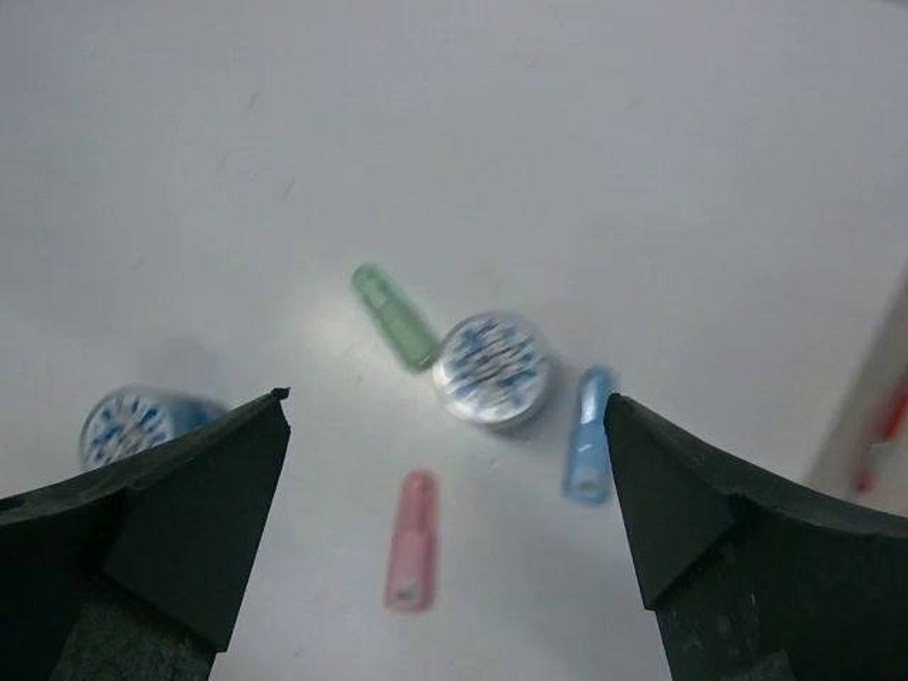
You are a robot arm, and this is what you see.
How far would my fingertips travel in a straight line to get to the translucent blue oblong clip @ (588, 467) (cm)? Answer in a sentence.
The distance from the fingertips to the translucent blue oblong clip @ (588, 467) is 21.3cm.
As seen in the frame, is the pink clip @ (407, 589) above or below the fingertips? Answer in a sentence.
The pink clip @ (407, 589) appears below the fingertips in the frame.
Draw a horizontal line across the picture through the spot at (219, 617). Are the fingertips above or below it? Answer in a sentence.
The fingertips appear above the spot at (219, 617) in the picture.
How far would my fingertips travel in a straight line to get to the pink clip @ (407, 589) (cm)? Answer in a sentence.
The distance from the fingertips to the pink clip @ (407, 589) is 23.5cm.
